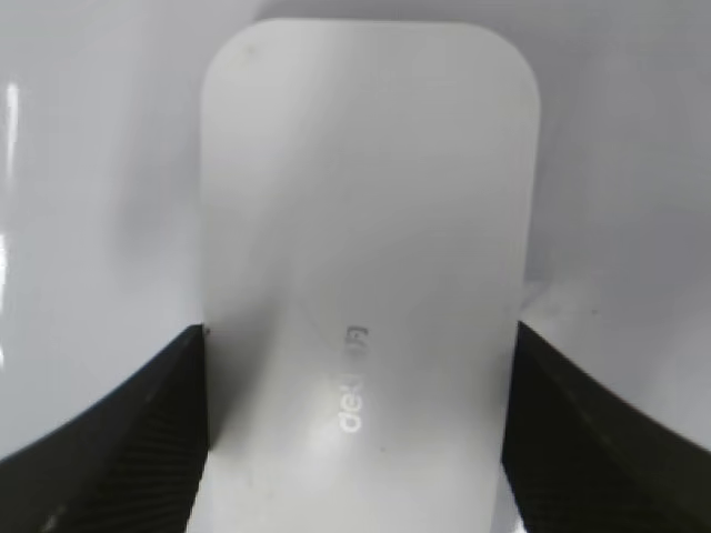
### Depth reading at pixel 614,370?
13.7 cm

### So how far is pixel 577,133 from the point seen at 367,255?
5.8 cm

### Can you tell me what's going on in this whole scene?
A white, rounded rectangular object with small lettering fills the middle of the view, with a dark gripper finger on either side of it. Behind it is a smooth, pale grey surface with bright reflections along the left edge. The image is slightly blurry.

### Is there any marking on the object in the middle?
Small pale "deli" lettering with a symbol

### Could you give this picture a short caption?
A smooth white object with rounded corners sits between two dark gripper fingers.

